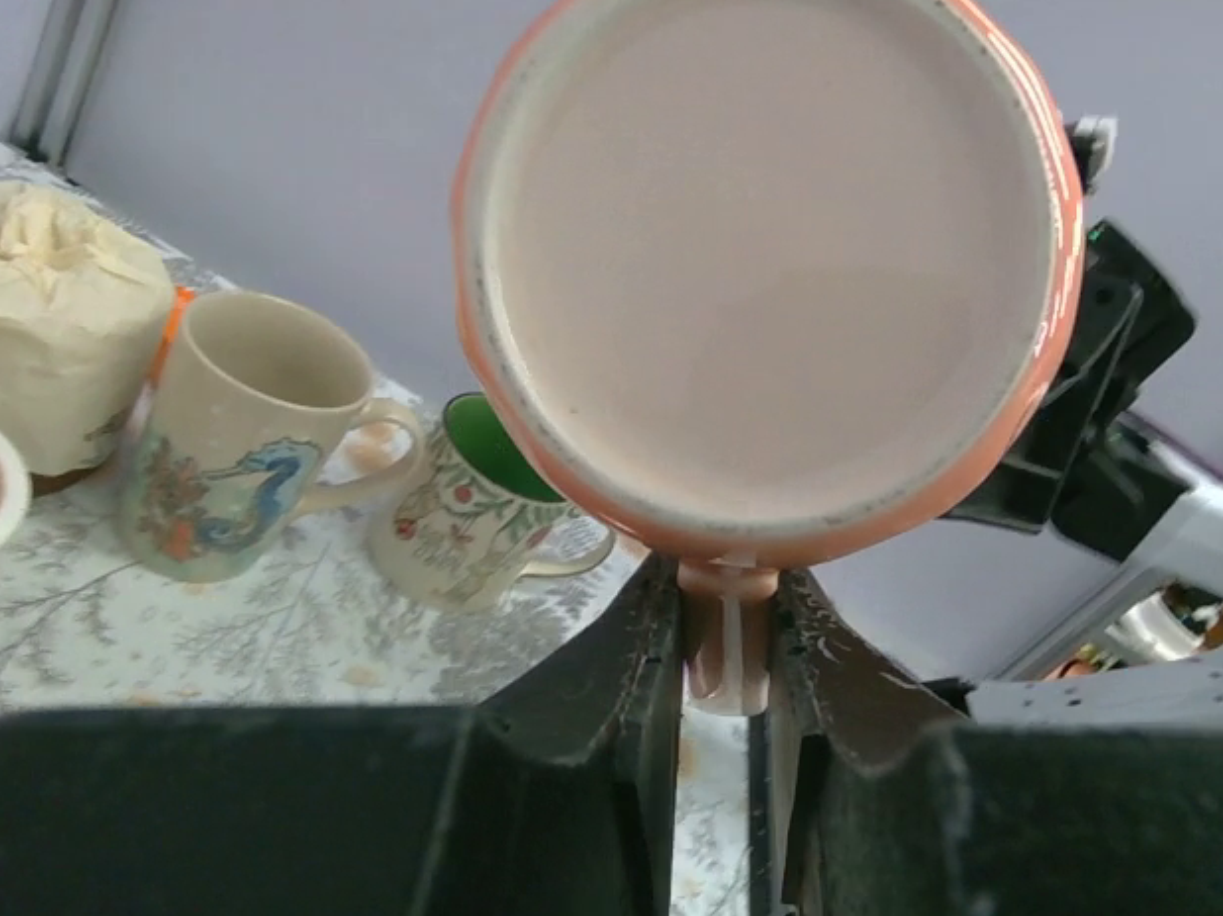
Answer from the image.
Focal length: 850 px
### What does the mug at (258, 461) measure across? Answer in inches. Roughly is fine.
Approx. 5 inches

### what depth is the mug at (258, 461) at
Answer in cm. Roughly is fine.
Approx. 41 centimeters

